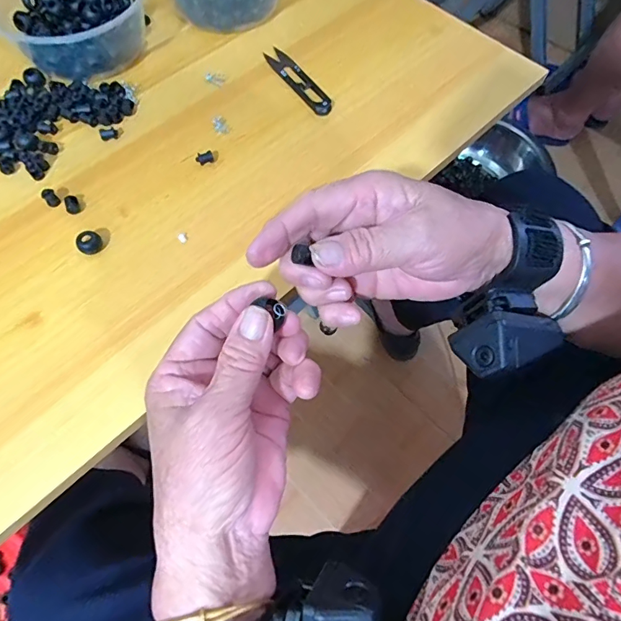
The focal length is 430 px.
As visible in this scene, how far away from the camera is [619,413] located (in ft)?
0.587

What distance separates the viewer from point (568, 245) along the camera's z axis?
23.5 centimetres

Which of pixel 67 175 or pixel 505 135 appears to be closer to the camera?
pixel 67 175

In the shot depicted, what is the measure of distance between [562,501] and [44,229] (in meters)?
0.367

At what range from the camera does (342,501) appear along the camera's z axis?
69.8cm

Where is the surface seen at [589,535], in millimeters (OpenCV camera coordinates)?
(100, 81, 156)

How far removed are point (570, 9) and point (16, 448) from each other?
1.236m

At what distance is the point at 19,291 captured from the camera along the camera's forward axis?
0.309 meters

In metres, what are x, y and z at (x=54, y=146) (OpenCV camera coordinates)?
(-0.214, -0.137, 0.361)

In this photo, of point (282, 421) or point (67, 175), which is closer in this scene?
point (282, 421)

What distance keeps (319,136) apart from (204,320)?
0.237 m

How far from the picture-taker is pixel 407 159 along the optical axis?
0.366m

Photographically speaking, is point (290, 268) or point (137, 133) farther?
point (137, 133)

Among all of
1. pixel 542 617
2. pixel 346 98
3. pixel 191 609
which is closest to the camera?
pixel 542 617

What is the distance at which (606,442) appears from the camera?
0.173 metres

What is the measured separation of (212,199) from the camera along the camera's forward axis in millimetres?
349

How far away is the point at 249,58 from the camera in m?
0.413

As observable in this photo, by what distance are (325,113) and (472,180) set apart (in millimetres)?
620

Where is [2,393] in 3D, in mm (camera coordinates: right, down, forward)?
(-200, 54, 282)

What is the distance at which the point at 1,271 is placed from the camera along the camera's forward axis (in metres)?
0.314

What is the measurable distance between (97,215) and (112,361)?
0.122m

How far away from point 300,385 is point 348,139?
0.259 m

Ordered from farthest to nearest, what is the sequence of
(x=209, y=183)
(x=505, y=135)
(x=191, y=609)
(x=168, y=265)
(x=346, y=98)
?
(x=505, y=135) > (x=346, y=98) > (x=209, y=183) > (x=168, y=265) > (x=191, y=609)
